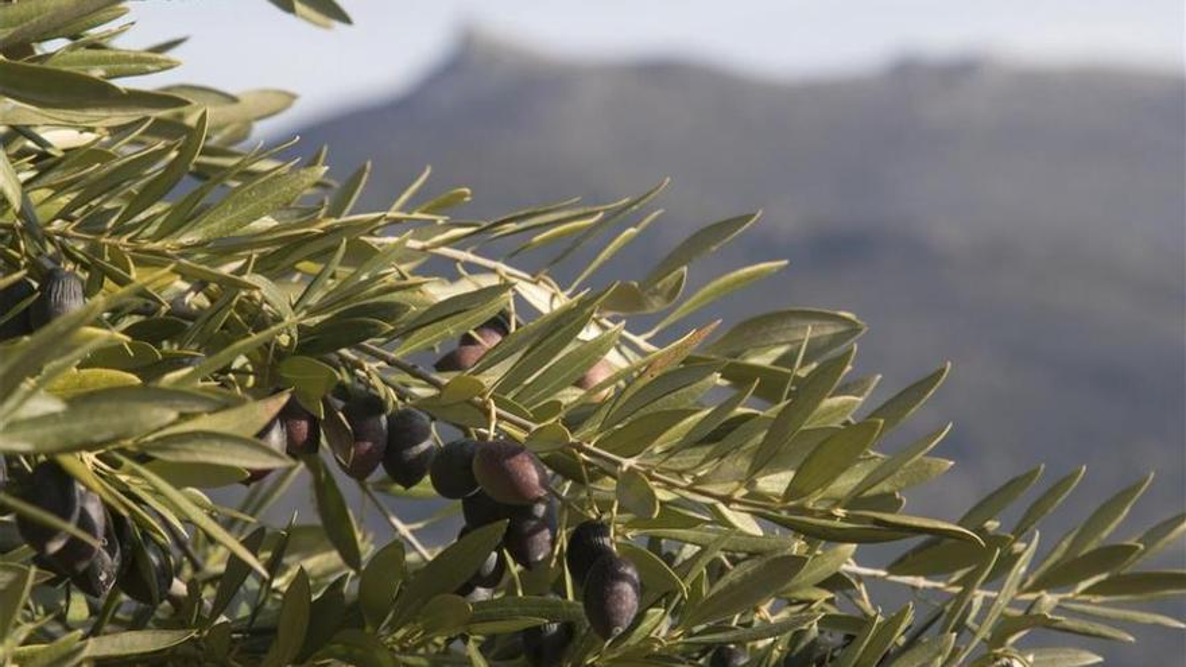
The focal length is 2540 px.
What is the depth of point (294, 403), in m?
0.650
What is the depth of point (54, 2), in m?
0.597
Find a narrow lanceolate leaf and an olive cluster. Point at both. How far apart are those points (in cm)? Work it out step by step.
Narrow lanceolate leaf: at (787, 332), depth ≈ 75.1 cm
Olive cluster: at (96, 553), depth ≈ 60.3 cm
Offset in the image plane ≈ 18.4 cm
Depth offset = 75.1 − 60.3 = 14.8 cm
Distance = √(offset in the image plane² + depth offset²) = √(18.4² + 14.8²) = 23.6 cm
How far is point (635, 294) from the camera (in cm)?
74.8
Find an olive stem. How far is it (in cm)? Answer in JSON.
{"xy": [396, 523], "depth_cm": 80.2}
